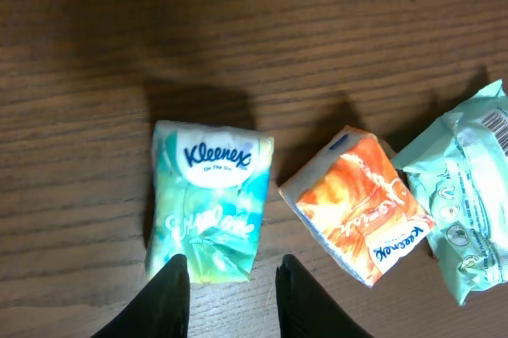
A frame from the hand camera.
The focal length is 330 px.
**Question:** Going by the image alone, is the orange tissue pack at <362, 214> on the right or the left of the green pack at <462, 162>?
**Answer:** left

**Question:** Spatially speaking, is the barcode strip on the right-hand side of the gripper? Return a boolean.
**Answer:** true

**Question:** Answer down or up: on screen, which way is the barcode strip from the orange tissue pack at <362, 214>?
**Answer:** up

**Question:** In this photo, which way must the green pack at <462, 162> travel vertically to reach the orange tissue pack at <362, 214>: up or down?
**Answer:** down

